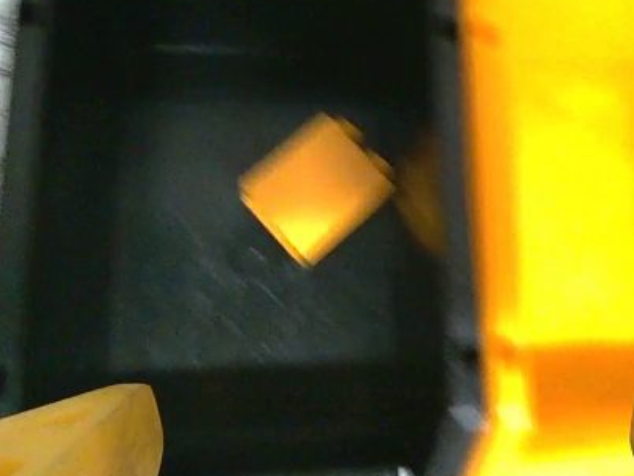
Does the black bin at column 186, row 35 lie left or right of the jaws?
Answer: I'd say left.
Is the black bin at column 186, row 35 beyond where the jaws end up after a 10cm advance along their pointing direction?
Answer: Yes.
